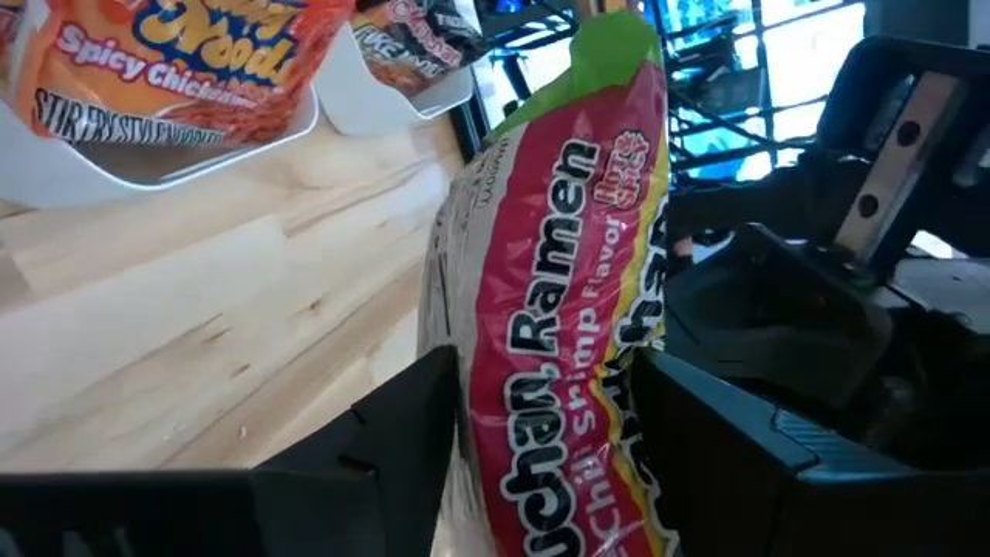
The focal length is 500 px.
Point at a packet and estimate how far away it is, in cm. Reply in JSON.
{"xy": [548, 242], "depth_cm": 9.1}
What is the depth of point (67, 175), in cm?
18.9
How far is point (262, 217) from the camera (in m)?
0.345
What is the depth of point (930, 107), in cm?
12.8
